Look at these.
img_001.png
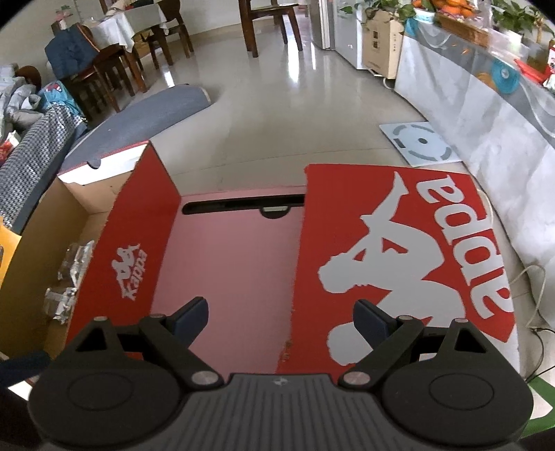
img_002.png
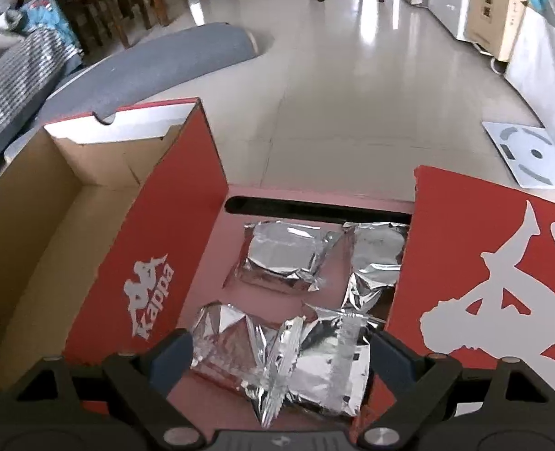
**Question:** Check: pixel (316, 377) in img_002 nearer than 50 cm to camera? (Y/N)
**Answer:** Y.

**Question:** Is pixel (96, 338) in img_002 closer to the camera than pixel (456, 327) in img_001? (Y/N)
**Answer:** N.

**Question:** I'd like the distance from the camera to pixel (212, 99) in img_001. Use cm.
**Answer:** 120.9 cm.

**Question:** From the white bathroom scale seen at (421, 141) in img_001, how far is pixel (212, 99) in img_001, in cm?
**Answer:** 105.2 cm.

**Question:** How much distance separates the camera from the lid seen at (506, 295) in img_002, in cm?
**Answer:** 21.2 cm.

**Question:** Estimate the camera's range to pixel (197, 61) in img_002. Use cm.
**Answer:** 108.9 cm.

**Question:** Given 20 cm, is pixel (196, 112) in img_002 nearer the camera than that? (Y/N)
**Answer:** N.

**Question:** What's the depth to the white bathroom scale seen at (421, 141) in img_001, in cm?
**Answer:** 78.2 cm.

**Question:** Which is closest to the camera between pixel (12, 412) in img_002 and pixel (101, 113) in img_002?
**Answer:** Pixel (12, 412) in img_002.

